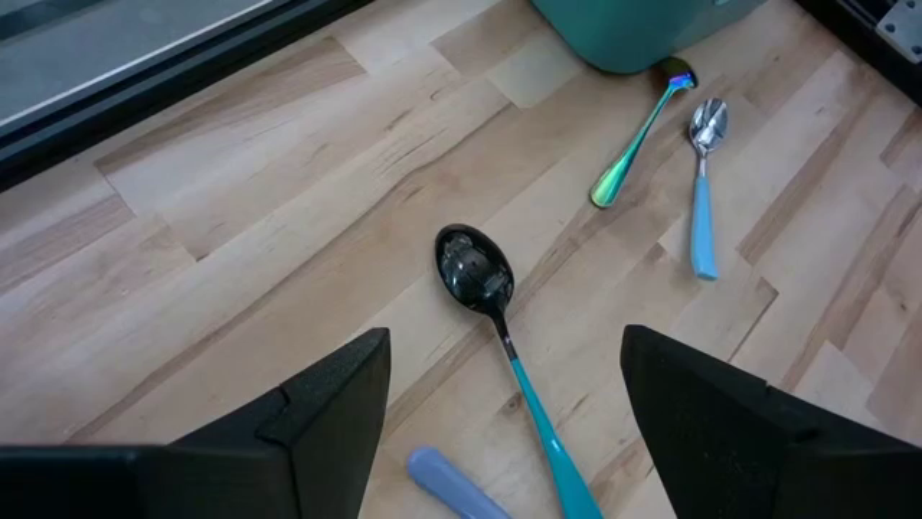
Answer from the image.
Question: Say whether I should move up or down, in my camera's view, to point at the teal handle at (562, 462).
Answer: Down.

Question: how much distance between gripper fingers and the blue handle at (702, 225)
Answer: Around 0.269 m.

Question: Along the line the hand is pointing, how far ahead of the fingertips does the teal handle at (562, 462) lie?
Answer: Around 0.106 m.

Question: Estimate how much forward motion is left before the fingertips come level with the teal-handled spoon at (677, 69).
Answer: Around 0.309 m.

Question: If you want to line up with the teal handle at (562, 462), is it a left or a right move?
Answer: Right.

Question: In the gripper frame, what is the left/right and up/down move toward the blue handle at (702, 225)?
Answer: Right 0.154 m and down 0.030 m.

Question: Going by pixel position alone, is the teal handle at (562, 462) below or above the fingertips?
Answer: Below.

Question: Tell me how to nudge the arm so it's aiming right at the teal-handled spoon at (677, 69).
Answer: Right 0.160 m and up 0.074 m.

